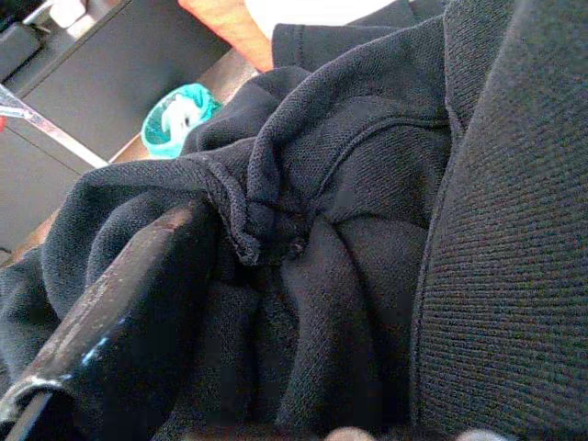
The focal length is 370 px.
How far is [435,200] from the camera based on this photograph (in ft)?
0.275

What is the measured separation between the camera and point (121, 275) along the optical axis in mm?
64

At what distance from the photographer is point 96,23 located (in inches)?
38.97

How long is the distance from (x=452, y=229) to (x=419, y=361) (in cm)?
2.6

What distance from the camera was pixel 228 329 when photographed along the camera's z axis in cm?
8.2

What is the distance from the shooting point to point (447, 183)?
7.9 centimetres

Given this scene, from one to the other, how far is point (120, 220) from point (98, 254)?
0.035 ft

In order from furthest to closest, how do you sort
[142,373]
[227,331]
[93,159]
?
[93,159], [227,331], [142,373]

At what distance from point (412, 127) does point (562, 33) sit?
0.037 meters

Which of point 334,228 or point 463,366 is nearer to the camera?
point 463,366

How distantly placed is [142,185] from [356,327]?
0.064 meters

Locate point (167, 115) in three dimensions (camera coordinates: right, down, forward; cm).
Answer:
(-38.8, -31.4, 114.6)

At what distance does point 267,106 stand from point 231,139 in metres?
0.017

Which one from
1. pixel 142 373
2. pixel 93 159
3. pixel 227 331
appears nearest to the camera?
pixel 142 373

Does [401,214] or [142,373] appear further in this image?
[401,214]

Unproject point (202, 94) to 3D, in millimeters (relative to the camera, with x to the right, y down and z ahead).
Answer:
(-268, -362, 1095)

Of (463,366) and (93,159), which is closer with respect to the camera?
(463,366)

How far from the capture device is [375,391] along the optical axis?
0.239 ft

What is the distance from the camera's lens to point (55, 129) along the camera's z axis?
0.627 metres

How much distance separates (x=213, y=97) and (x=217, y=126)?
1049 millimetres

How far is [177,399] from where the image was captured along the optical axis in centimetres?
7.0

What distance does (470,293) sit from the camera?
2.53 inches

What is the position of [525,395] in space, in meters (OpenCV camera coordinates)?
(0.036, 0.028, 0.058)
